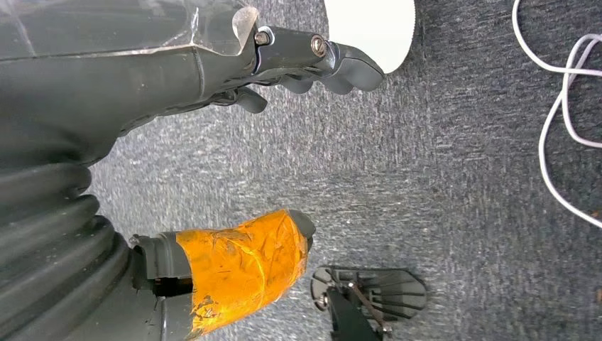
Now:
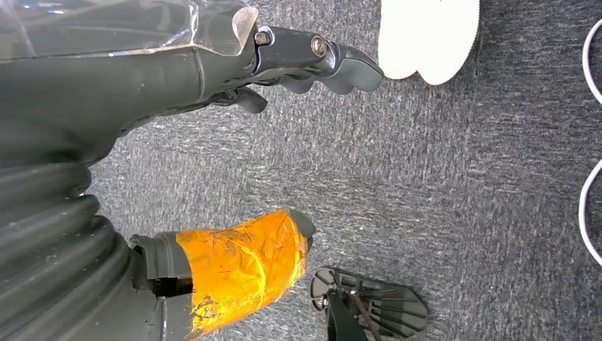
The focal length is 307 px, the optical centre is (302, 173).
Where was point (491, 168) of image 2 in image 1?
[456, 141]
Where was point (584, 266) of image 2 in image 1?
[556, 214]
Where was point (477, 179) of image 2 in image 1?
[446, 153]
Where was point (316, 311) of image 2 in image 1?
[320, 312]
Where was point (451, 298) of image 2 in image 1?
[444, 271]
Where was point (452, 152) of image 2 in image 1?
[418, 132]
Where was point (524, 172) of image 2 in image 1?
[486, 138]
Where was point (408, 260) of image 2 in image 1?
[398, 243]
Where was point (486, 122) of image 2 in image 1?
[443, 99]
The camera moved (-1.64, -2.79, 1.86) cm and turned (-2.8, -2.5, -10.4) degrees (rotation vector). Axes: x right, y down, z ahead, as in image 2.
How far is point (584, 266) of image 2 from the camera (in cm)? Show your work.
Same point in image 1: (556, 214)
Lens distortion: small
Corrected for the turn = (556, 214) rotated by (2.8, 2.5, 10.4) degrees = (566, 248)
Shift in x = 566 - 584 = -18 px
Pixels from centre = 566 - 302 = 264 px
Depth = (focal length * move right - pixels from centre * move ahead) / shift = (307 * (-1.64) - 264 * 1.86) / (-18) = (-503.48 - 491.04) / (-18) = -994.52 / (-18) = 55.3 cm
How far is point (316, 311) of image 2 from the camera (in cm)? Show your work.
Same point in image 1: (320, 312)
Lens distortion: small
Corrected for the turn = (320, 312) rotated by (2.8, 2.5, 10.4) degrees = (309, 297)
Shift in y = 297 - 311 = -14 px
Pixels from centre = 297 - 173 = 124 px
Depth = (focal length * move down - pixels from centre * move ahead) / shift = (307 * (-2.79) - 124 * 1.86) / (-14) = (-856.53 - 230.64) / (-14) = -1087.17 / (-14) = 77.7 cm
